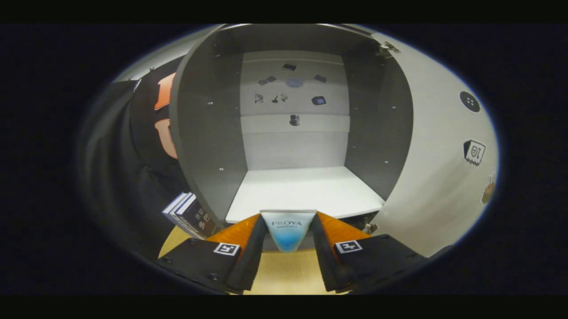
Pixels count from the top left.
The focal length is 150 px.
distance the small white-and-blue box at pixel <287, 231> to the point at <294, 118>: 39.0 cm
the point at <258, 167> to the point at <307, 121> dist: 24.2 cm
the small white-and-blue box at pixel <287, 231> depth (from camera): 13.9 cm
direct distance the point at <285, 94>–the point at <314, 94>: 9.5 cm
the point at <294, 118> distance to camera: 43.8 cm
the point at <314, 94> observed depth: 40.7 cm
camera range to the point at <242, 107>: 41.1 cm
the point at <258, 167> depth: 49.8 cm
